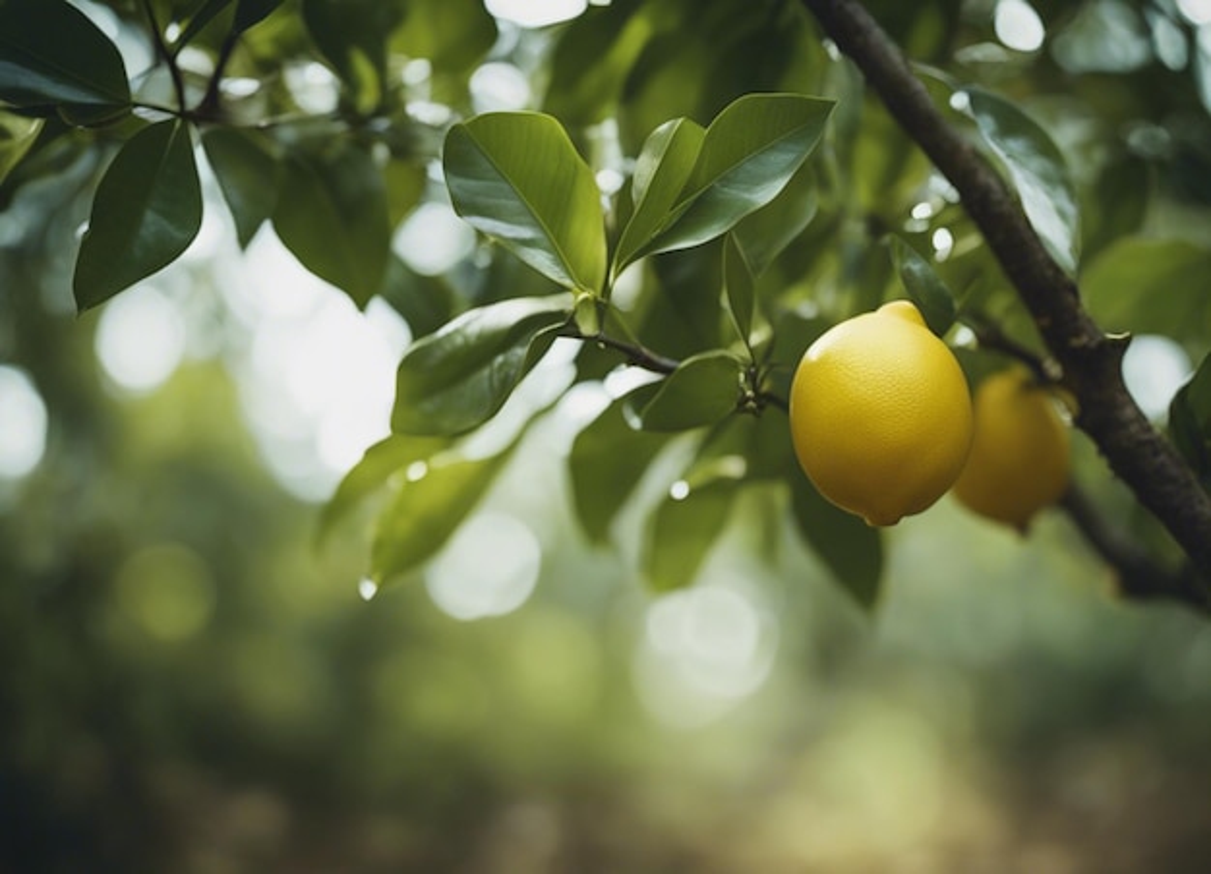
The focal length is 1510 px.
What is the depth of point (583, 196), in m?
0.568
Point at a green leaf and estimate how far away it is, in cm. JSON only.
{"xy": [140, 213], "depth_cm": 59.6}
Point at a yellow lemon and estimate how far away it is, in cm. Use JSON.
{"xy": [881, 414], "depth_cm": 54.1}
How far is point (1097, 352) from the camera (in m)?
0.595
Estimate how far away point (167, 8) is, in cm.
63.4
